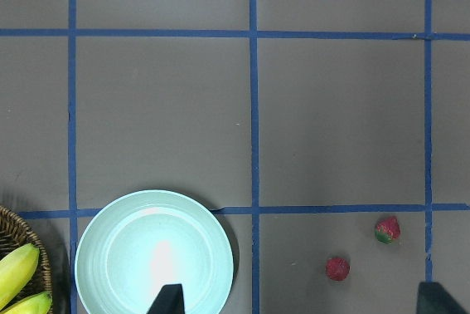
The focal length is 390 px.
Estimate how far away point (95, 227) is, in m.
0.484
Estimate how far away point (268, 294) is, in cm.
51.7
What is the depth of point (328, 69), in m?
0.518
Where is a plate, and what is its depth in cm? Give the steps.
Position in the image: (153, 238)
Endpoints: (76, 256), (232, 269)
Size in pixels = √((232 − 76)² + (269 − 256)²) = 157 px
Physical size ≈ 19.3 cm
Depth = focal length × physical size / size in pixels = 390 × 19.3 / 157 = 47.9 cm
